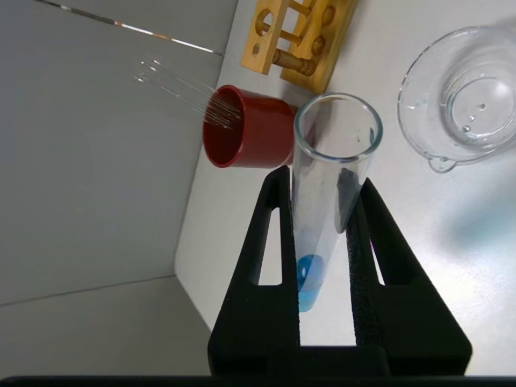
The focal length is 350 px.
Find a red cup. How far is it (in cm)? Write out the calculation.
Pixel: (252, 144)
Edges: (244, 166), (252, 92)
Span in the image = sqrt((252 - 244)**2 + (166 - 92)**2) = 74 px
True span ~ 7.3 cm
Distance = focal length * true span / span in the image = 350 * 7.3 / 74 = 34.5 cm
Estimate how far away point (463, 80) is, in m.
0.26
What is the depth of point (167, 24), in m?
0.45
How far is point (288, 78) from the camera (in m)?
0.39
